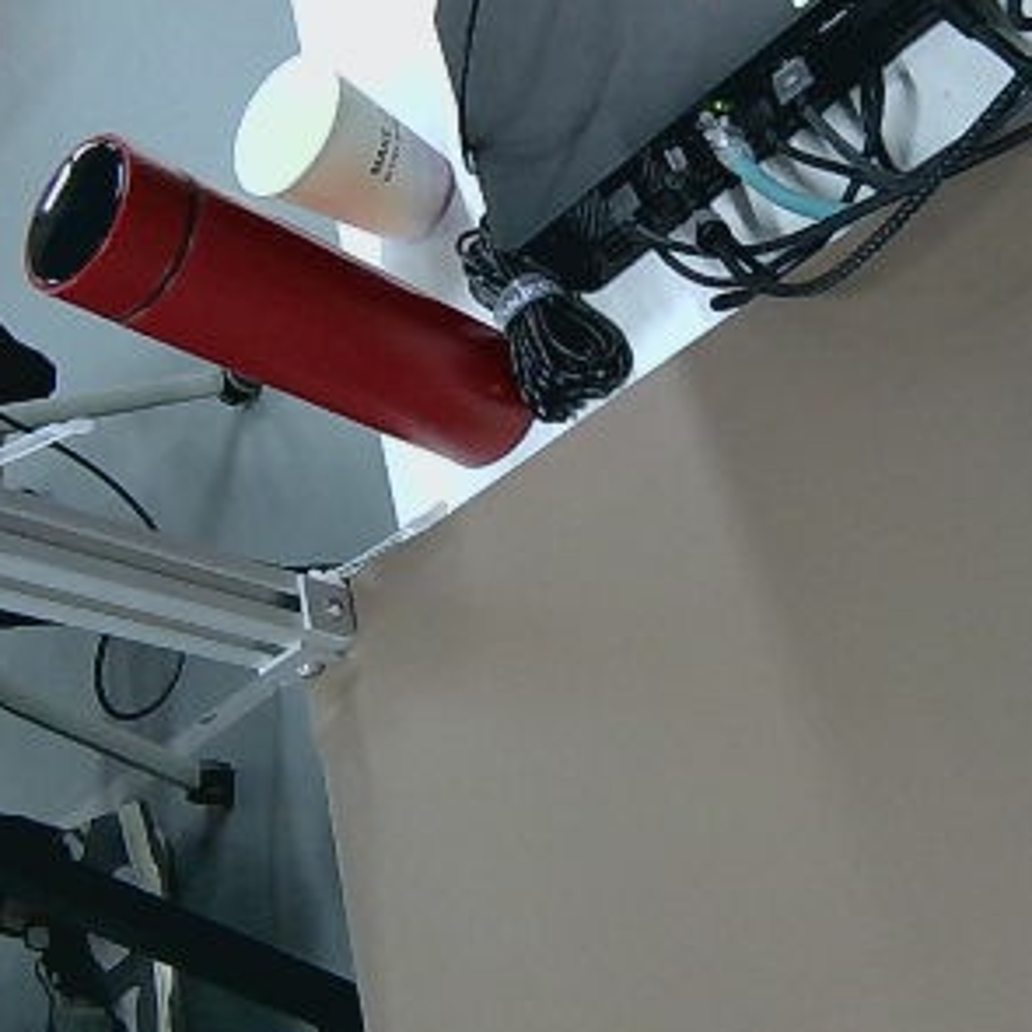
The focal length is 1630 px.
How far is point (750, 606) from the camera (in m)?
0.55
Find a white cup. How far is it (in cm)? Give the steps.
Location: (344, 152)
Opposite edges: (243, 113), (452, 183)
Size in the image = sqrt((452 - 243)**2 + (183 - 113)**2) = 220 px
Actual size ~ 10.7 cm
Depth = focal length * actual size / size in the image = 1630 * 10.7 / 220 = 79.3 cm
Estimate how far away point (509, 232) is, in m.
0.72
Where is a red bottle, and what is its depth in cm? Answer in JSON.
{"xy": [285, 306], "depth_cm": 65.0}
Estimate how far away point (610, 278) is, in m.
0.74
